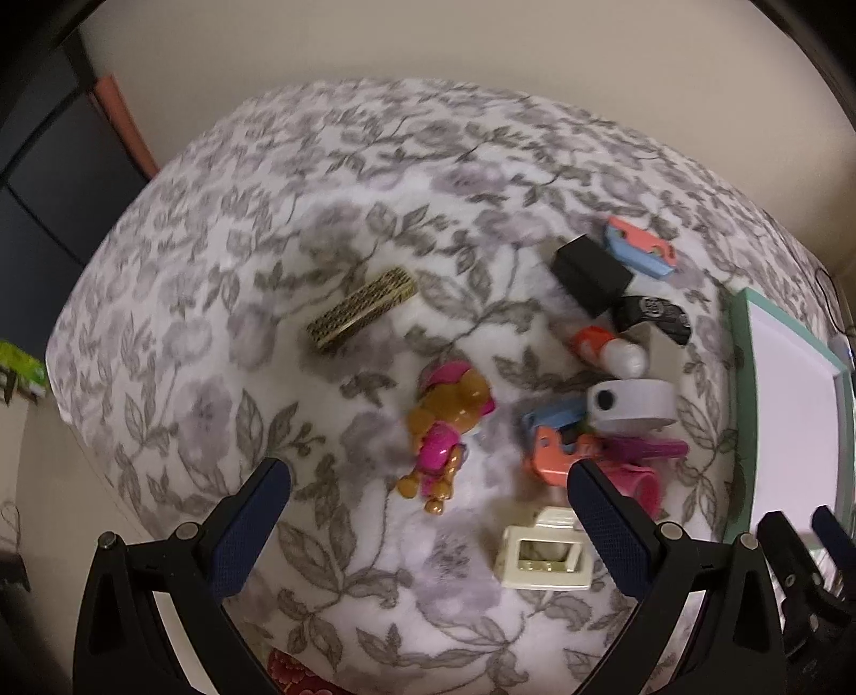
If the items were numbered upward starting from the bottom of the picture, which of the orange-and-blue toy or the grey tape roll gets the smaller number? The grey tape roll
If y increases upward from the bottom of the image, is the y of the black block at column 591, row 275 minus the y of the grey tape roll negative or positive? Positive
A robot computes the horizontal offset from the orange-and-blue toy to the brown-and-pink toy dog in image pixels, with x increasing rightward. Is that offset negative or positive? Negative
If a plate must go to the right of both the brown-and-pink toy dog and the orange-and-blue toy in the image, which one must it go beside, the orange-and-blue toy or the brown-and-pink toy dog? The orange-and-blue toy
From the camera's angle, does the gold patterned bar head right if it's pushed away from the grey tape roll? No
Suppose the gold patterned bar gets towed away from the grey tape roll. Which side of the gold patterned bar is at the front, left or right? Left
